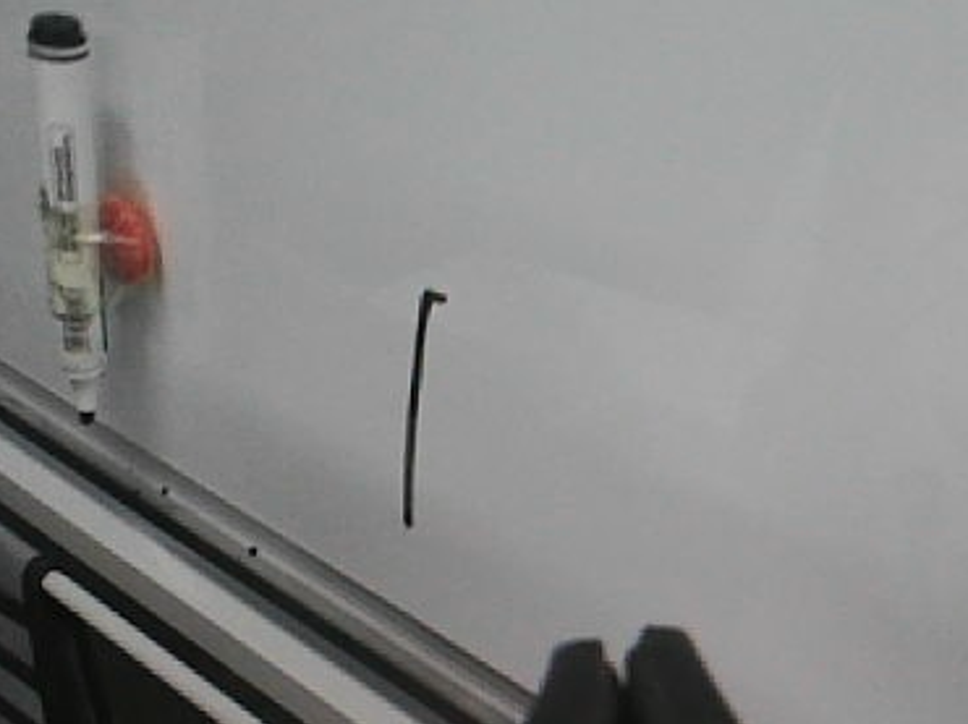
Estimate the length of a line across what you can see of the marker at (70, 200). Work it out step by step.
True size ≈ 12.9 cm
Opposite edges: (56, 13), (87, 422)
Size in the image = sqrt((87 - 56)^2 + (422 - 13)^2) = 410 px
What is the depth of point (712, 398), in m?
0.283
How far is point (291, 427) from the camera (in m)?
0.390
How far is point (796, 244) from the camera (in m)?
0.255
